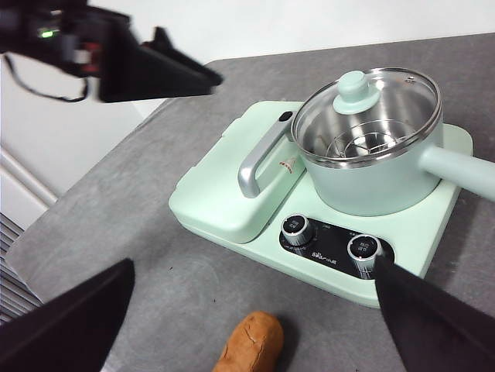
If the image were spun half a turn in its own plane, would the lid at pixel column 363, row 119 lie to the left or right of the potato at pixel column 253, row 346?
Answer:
left
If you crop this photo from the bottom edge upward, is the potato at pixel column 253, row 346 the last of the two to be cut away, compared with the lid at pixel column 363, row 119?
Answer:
no
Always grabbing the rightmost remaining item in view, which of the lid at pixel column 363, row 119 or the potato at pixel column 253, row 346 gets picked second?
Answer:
the potato
